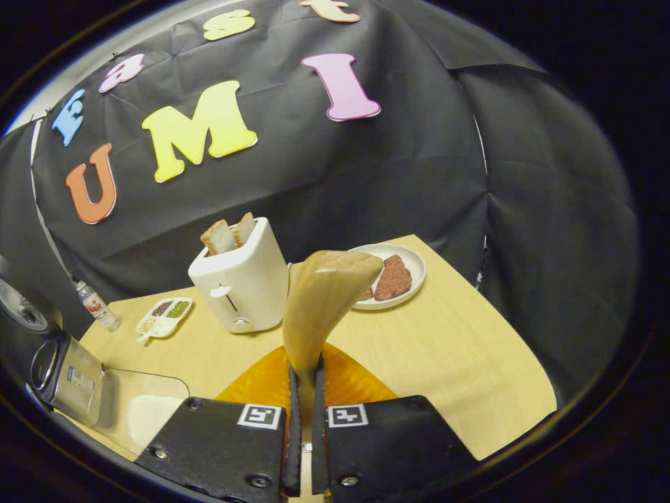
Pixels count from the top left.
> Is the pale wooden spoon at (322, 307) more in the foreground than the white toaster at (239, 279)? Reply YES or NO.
YES
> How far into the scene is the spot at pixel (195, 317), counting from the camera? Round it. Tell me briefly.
The spot at pixel (195, 317) is at a depth of 16 inches.
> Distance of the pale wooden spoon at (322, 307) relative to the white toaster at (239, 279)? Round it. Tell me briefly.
Straight-line distance, the white toaster at (239, 279) to the pale wooden spoon at (322, 307): 10 inches.
